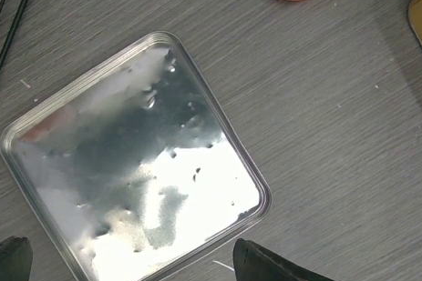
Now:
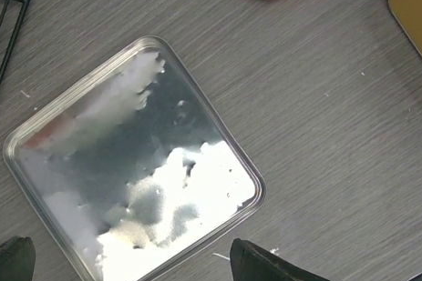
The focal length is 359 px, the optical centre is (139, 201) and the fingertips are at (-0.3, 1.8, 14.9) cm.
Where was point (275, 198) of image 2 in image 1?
[279, 208]
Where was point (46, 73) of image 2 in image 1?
[48, 62]
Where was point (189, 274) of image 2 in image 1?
[187, 280]
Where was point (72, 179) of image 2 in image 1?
[71, 177]
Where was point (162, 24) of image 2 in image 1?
[175, 19]
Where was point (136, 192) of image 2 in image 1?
[138, 194]
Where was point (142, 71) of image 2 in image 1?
[151, 68]
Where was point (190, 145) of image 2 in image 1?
[197, 150]
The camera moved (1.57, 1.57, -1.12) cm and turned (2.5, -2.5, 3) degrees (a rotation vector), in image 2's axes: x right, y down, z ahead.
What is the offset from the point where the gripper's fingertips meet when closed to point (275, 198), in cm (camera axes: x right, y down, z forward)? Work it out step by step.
Same point in image 1: (279, 208)
Lens distortion: small
With the camera's turn undone = (279, 208) rotated by (-2.5, 2.5, -3) degrees = (298, 216)
Parallax in x = 298 - 275 = 23 px
Pixels from centre = 298 - 139 = 159 px
Depth = (focal length * move right - pixels from centre * move ahead) / parallax = (359 * 1.57 - 159 * (-1.12)) / 23 = (563.63 - (-178.08)) / 23 = 741.71 / 23 = 32.2 cm
Right of the camera = (x - centre x) * depth / focal length = (275 - 139) * 32.2 / 359 = 12.2 cm
Down from the camera = (y - centre y) * depth / focal length = (198 - 201) * 32.2 / 359 = -0.3 cm
From the fingertips = (right, down, depth) - fingertips = (12.2, -0.3, 32.2) - (-0.3, 1.8, 14.9) = (12.5, -2.1, 17.3) cm
Between the fingers? no
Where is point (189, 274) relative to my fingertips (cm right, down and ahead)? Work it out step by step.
Same point in image 1: (187, 280)
Lens distortion: small
With the camera's turn undone = (187, 280) rotated by (-2.5, 2.5, -3) degrees = (208, 294)
Parallax in y = 294 - 274 = 20 px
Pixels from centre = 294 - 201 = 93 px
Depth = (focal length * move down - pixels from centre * move ahead) / parallax = (359 * 1.57 - 93 * (-1.12)) / 20 = (563.63 - (-104.16)) / 20 = 667.79 / 20 = 33.4 cm
Right of the camera = (x - centre x) * depth / focal length = (189 - 139) * 33.4 / 359 = 4.7 cm
Down from the camera = (y - centre y) * depth / focal length = (274 - 201) * 33.4 / 359 = 6.8 cm
From the fingertips = (right, down, depth) - fingertips = (4.7, 6.8, 33.4) - (-0.3, 1.8, 14.9) = (5.0, 5.0, 18.5) cm
Between the fingers? no
